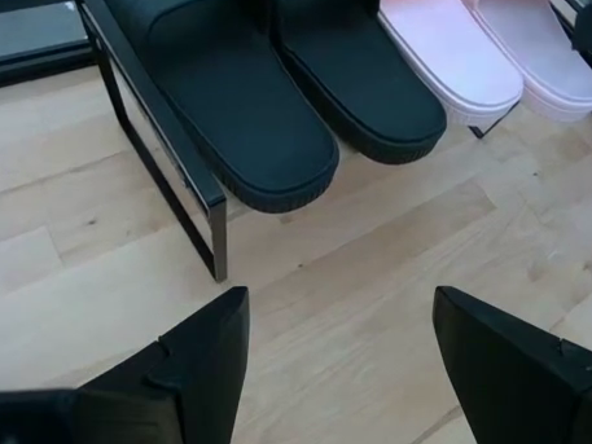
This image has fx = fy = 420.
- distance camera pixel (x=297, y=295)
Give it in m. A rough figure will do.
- About 0.40 m.
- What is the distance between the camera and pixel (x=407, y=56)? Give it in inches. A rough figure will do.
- Roughly 13 in.
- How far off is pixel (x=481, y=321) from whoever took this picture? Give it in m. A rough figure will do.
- It's roughly 0.08 m from the lens.
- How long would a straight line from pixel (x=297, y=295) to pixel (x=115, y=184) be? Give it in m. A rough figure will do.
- Roughly 0.20 m.
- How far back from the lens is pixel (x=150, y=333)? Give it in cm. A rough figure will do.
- I'd estimate 36 cm.
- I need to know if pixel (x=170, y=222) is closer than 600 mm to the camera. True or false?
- true
